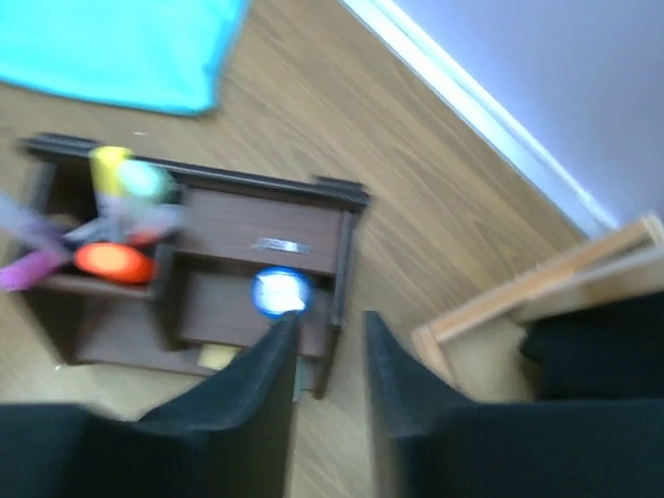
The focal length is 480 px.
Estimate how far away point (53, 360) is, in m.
0.373
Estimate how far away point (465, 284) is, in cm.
42.3
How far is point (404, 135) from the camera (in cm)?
44.8
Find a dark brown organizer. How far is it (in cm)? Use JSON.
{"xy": [95, 321], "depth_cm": 33.7}
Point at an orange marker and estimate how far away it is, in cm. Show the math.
Pixel: (115, 262)
Edges: (110, 279), (118, 245)
Apparent size = √((118 - 110)² + (279 - 245)²) = 35 px
Actual size ≈ 1.8 cm
Distance = focal length · actual size / apparent size = 480 · 1.8 / 35 = 24.7 cm
